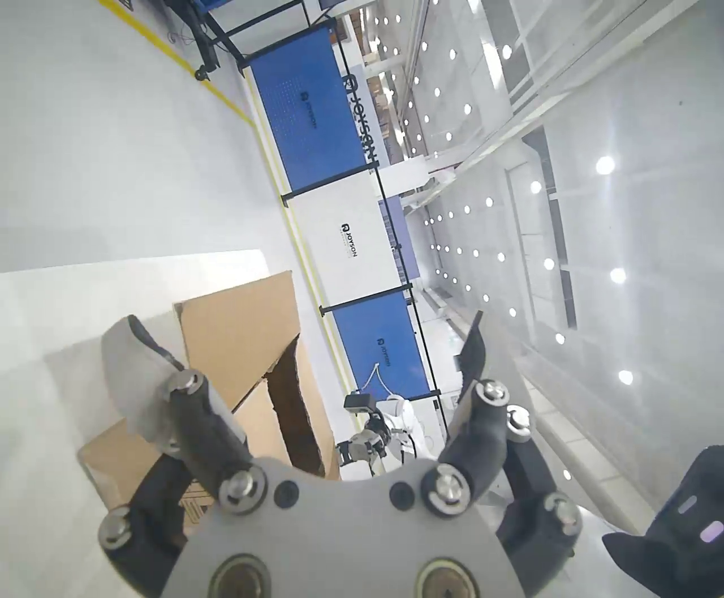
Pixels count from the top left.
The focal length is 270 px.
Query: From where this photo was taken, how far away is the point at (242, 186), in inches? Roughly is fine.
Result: It's 89 inches away.
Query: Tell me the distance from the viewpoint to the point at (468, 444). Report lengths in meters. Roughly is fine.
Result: Estimated at 0.07 meters.
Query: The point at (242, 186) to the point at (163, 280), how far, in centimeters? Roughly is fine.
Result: 216 centimeters
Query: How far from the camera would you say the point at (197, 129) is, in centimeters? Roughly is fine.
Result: Depth: 181 centimeters.
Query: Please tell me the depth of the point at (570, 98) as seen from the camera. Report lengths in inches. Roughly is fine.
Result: The depth is 147 inches.
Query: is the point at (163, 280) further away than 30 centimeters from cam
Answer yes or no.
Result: Yes.
